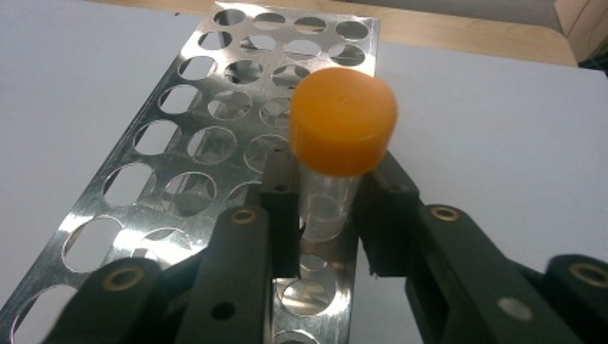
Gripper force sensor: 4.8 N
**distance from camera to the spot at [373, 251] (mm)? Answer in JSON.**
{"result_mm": 82}

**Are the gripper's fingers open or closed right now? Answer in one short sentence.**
The gripper is closed around a tube.

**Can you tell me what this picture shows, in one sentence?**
A black robotic gripper holds a clear tube with an orange cap over a shiny metal rack full of round holes, which sits on a white surface.

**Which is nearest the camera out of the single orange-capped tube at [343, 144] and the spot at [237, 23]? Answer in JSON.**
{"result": "single orange-capped tube at [343, 144]"}

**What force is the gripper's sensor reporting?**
4.8 N

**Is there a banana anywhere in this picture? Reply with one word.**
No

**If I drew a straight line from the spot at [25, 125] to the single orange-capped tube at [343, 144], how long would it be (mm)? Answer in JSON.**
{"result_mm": 277}

